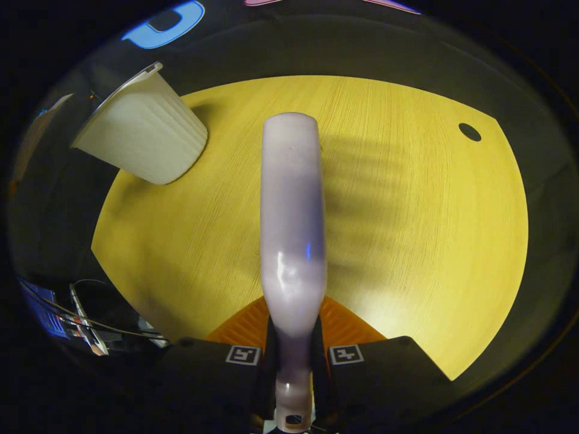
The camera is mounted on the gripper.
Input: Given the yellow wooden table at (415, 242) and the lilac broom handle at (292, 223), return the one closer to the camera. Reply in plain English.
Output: The lilac broom handle.
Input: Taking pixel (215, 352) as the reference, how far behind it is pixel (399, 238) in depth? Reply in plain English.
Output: That's about 8.4 centimetres.
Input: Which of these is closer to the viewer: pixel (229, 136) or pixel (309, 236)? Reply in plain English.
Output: Pixel (309, 236) is the nearer one.
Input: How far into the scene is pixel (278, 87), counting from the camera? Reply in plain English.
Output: About 25.0 centimetres from the camera.
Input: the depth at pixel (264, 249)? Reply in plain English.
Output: It's roughly 9.7 centimetres from the lens.
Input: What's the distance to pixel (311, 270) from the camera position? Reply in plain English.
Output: 9.0 centimetres, roughly.
